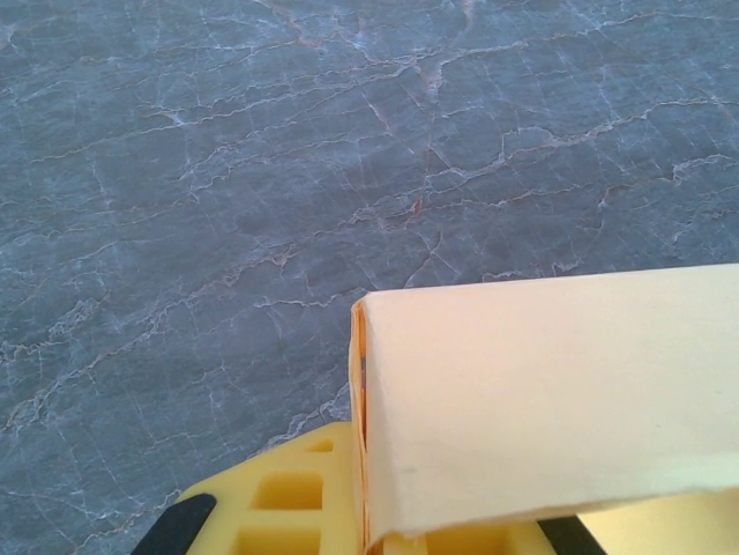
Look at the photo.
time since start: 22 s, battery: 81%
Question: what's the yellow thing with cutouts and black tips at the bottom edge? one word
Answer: gripper

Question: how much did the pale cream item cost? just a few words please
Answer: can't tell from the photo

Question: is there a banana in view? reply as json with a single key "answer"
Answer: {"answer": "no"}

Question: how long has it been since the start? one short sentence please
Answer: it's been 22 s since the start.

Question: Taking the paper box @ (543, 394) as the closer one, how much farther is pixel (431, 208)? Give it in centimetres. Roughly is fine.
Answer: About 16 centimetres.

